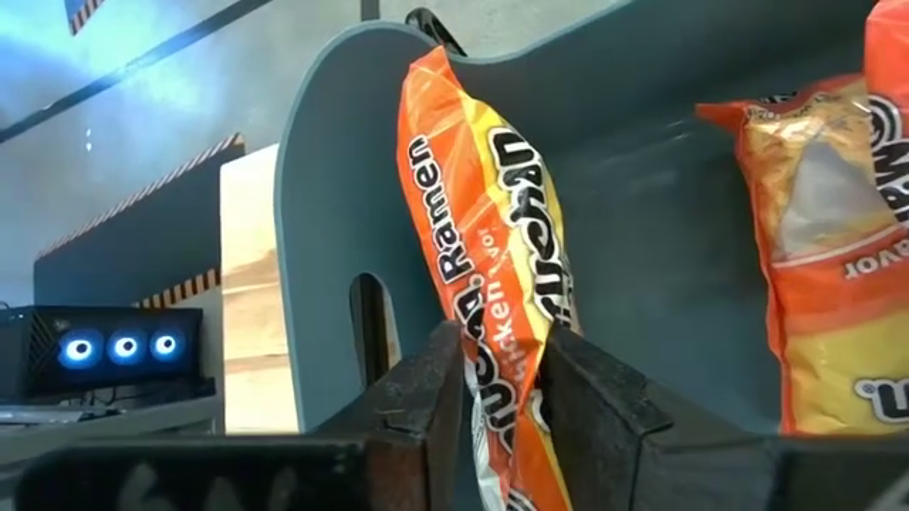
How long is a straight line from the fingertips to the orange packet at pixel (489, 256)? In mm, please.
My estimate: 21 millimeters.
